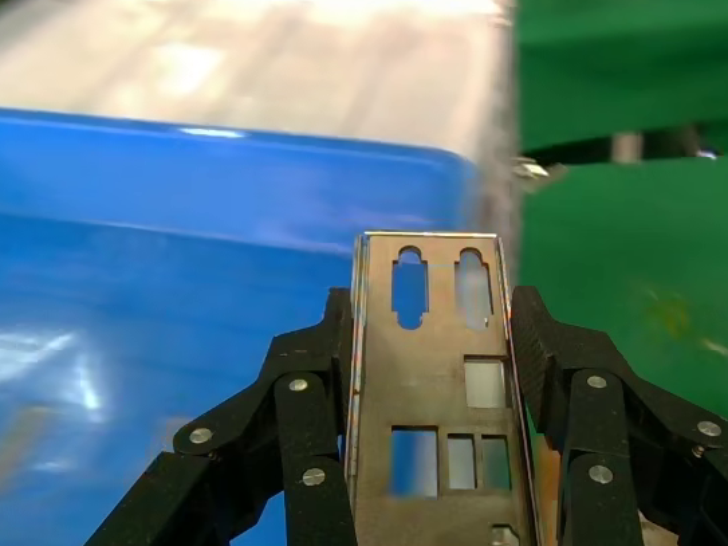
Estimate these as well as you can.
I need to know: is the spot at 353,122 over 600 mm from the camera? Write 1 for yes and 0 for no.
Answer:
0
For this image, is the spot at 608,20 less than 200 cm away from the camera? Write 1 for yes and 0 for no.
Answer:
1
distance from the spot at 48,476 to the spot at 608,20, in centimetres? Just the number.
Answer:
125.7
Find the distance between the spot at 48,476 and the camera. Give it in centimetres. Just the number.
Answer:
25.9
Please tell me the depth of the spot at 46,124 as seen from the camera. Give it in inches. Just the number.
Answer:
13.2
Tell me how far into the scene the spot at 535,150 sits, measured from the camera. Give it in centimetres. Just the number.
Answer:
135.6
